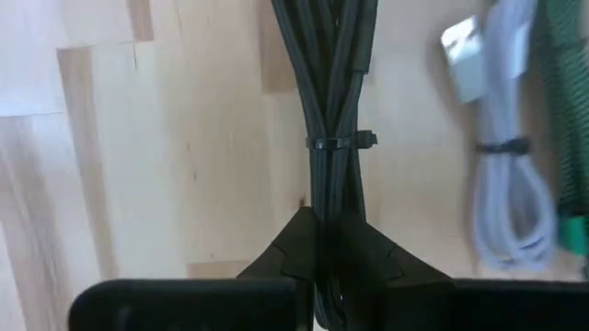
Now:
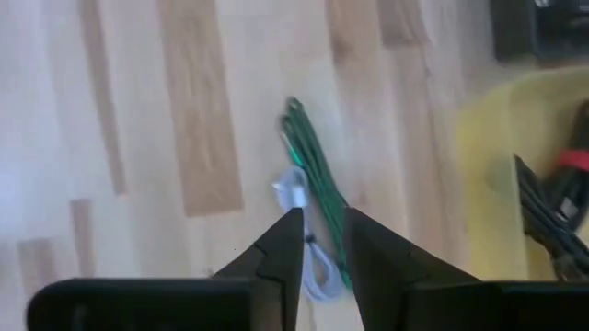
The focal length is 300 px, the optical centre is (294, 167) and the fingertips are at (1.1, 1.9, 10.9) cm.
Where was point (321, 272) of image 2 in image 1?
[525, 207]
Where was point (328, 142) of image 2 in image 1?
out of view
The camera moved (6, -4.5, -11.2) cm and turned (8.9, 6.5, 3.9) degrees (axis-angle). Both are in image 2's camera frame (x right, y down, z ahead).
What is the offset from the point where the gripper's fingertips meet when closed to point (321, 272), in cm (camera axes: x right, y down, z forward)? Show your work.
Same point in image 1: (525, 207)
Lens distortion: small
Without the rotation = (525, 207) rotated by (-8.9, -6.5, -3.9) degrees = (484, 237)
Disparity in x = 484 − 321 = 163 px
Pixels from centre = 484 − 294 = 190 px
Depth = (focal length × move right − pixels from centre × move ahead) / disparity = (300 × 6 − 190 × (-11.2)) / 163 = (1800 − (-2128)) / 163 = 3928 / 163 = 24.1 cm
Right of the camera = (x − centre x) × depth / focal length = (321 − 294) × 24.1 / 300 = 2.2 cm
Down from the camera = (y − centre y) × depth / focal length = (272 − 167) × 24.1 / 300 = 8.4 cm
From the fingertips = (right, down, depth) − fingertips = (2.2, 8.4, 24.1) − (1.1, 1.9, 10.9) = (1.1, 6.5, 13.2) cm
Between the fingers? no
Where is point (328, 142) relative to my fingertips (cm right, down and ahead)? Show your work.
Same point in image 1: out of view, so can't triangulate
Depth by eye ≈ 24.5 cm
Right of the camera = (x − centre x) × depth / focal length = (328 − 294) × 24.5 / 300 = 2.8 cm
Down from the camera = (y − centre y) × depth / focal length = (142 − 167) × 24.5 / 300 = -2.0 cm
From the fingertips = (right, down, depth) − fingertips = (2.8, -2.0, 24.5) − (1.1, 1.9, 10.9) = (1.7, -3.9, 13.6) cm
Between the fingers? no
